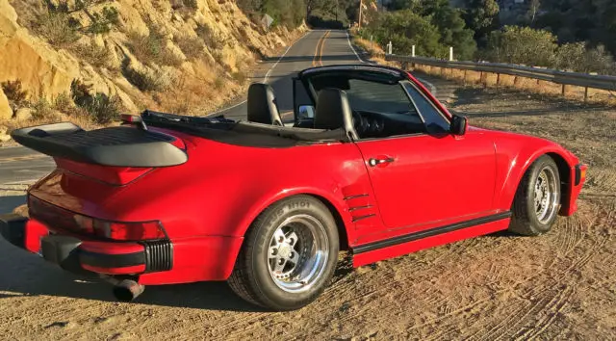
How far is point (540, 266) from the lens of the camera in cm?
440

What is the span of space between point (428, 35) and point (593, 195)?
5448 centimetres

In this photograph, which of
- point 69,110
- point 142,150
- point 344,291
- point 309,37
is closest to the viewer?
point 142,150

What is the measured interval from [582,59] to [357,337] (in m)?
37.5

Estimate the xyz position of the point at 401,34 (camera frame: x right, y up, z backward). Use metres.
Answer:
(9.88, 14.34, -60.28)

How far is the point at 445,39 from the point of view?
7244 centimetres

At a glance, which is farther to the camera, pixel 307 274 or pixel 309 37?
pixel 309 37

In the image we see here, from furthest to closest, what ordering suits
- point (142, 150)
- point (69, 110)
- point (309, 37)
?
point (309, 37)
point (69, 110)
point (142, 150)

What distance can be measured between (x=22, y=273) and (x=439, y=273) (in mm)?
3067

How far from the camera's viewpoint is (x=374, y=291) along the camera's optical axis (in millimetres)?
3928

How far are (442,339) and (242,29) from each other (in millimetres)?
50521

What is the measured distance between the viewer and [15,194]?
6.64m

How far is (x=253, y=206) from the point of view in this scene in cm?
330

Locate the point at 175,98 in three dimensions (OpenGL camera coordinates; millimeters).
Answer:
(-5098, 2762, -22047)

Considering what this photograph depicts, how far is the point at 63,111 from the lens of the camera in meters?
15.5

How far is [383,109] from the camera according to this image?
186 inches

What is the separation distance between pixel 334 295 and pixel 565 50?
122ft

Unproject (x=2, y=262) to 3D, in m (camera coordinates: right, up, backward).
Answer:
(-2.33, -0.70, -4.37)

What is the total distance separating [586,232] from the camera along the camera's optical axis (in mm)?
5188

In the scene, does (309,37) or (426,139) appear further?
(309,37)

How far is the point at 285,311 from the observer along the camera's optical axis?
3.61 metres

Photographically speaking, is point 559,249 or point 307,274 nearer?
point 307,274

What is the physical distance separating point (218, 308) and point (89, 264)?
0.91 metres
